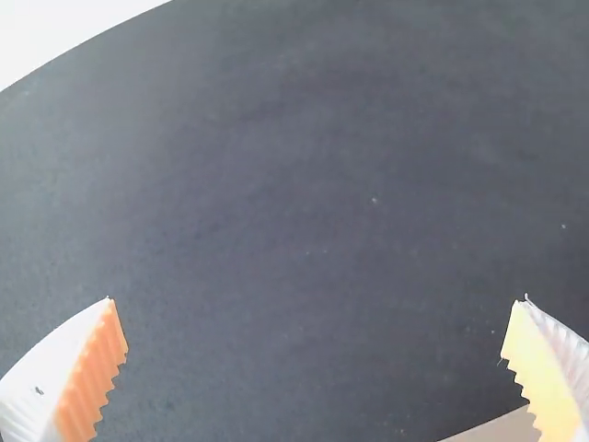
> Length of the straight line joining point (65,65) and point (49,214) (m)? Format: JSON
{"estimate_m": 0.28}
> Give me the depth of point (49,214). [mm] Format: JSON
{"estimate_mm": 461}
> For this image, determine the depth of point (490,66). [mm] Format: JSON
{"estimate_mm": 459}
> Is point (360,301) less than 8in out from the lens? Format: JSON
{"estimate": false}
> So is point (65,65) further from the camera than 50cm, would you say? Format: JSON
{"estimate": true}
